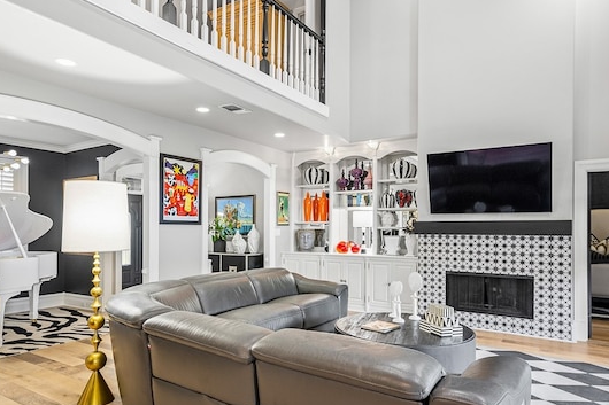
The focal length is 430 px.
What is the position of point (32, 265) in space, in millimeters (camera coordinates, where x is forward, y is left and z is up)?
(4542, 2888, -672)

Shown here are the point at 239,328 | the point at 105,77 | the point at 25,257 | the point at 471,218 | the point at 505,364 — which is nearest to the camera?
the point at 505,364

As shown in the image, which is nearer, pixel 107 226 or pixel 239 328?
pixel 239 328

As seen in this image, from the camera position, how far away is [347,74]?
6.47 meters

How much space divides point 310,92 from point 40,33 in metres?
3.19

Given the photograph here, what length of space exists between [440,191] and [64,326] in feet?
16.3

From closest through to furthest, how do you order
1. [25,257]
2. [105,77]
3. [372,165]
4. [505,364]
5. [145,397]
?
[505,364]
[145,397]
[105,77]
[25,257]
[372,165]

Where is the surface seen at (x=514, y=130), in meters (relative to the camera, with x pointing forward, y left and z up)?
(5.17, -2.47, 0.85)

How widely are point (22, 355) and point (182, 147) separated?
275 cm

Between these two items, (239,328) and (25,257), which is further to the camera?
(25,257)

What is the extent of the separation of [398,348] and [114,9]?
288 cm

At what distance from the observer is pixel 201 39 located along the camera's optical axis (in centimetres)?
380

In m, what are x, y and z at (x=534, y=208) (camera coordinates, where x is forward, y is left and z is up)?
(4.95, -2.61, -0.07)

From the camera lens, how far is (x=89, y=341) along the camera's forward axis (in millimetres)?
4570

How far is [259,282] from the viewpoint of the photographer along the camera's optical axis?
440cm

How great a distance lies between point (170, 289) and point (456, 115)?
407 cm

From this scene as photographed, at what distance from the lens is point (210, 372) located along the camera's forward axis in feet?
6.69

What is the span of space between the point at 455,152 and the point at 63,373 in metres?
4.79

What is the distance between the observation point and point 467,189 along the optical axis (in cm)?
537

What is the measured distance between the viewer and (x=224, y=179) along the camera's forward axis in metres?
8.00

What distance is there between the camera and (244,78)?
4282 mm

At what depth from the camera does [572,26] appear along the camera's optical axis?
4.89 metres
